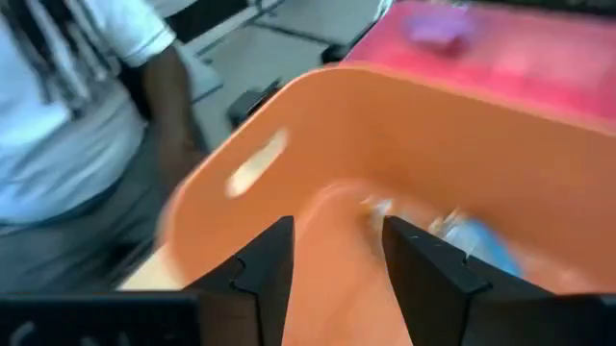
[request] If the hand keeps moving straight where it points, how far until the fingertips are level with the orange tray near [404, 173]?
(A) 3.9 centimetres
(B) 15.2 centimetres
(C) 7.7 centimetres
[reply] B
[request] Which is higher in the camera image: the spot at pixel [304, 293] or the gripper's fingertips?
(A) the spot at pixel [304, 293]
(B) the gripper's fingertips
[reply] B
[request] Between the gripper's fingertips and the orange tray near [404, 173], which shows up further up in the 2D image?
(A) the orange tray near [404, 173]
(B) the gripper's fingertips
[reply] A
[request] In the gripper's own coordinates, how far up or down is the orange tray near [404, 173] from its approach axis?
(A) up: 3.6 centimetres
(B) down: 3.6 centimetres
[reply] B
